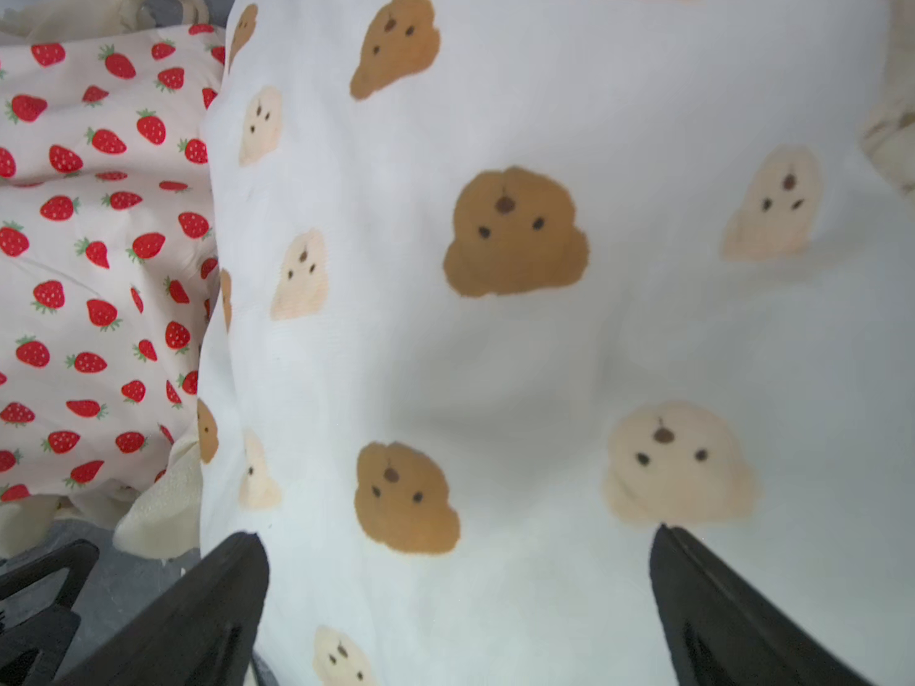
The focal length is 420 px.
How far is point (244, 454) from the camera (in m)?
0.183
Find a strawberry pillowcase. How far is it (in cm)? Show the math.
Location: (47, 273)
Edges: (50, 44), (50, 518)
Size in pixels = 518 − 44 = 474 px
Real size ≈ 30.7 cm
Distance from the camera = focal length × real size / size in pixels = 420 × 30.7 / 474 = 27.2 cm
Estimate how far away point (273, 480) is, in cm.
16.7
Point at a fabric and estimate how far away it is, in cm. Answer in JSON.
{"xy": [562, 337], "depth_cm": 12.9}
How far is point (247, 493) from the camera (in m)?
0.178
